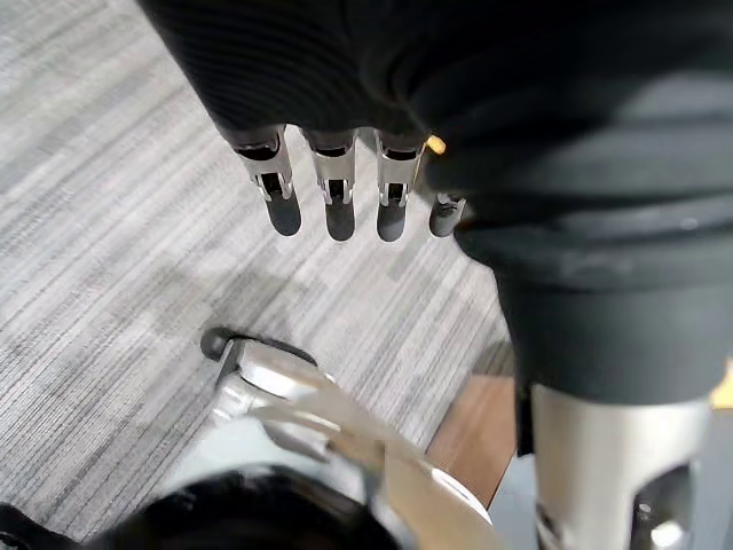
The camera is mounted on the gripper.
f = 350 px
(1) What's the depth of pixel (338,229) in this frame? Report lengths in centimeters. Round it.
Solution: 22 cm
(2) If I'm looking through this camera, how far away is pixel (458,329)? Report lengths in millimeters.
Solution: 718 mm
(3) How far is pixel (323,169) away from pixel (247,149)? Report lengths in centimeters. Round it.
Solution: 4 cm
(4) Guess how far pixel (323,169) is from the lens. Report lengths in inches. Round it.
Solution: 6 in
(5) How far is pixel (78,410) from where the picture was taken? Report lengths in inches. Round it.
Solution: 18 in
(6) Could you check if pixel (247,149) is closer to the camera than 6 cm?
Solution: No
